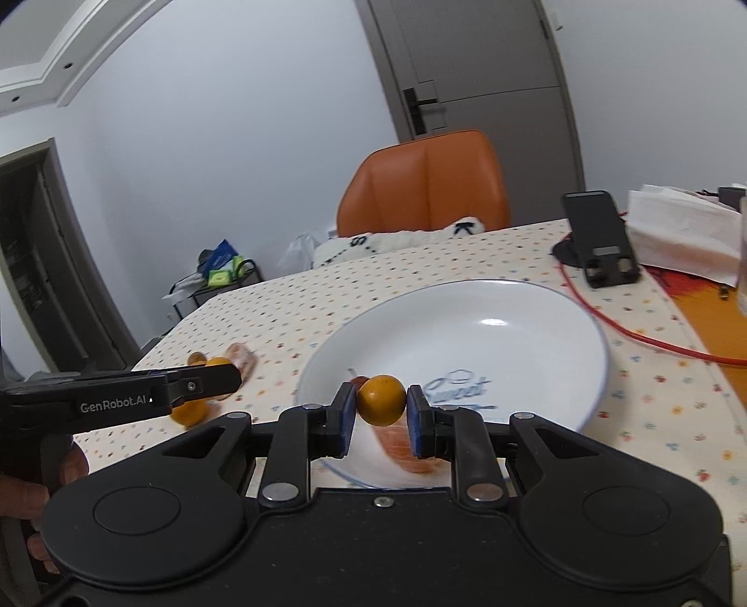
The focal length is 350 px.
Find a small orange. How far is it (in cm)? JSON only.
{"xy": [382, 399], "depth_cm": 12.8}
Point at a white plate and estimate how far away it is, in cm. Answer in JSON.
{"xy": [499, 349], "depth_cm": 25.4}
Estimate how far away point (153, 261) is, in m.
2.112
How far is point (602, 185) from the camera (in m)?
1.272
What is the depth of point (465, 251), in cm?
47.1
